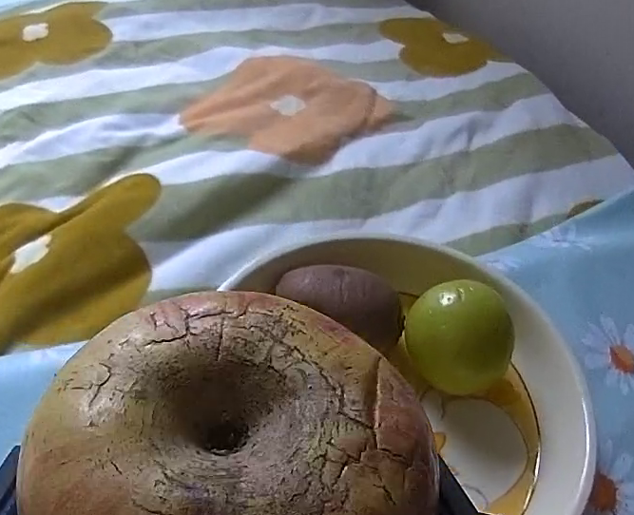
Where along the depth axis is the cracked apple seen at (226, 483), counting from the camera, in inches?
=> 2.8
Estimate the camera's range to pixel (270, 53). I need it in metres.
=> 0.901
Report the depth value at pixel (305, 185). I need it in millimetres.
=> 679
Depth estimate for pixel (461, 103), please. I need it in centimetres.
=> 84.3
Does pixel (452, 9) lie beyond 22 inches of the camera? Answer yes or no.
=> Yes
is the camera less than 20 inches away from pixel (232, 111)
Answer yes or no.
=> No
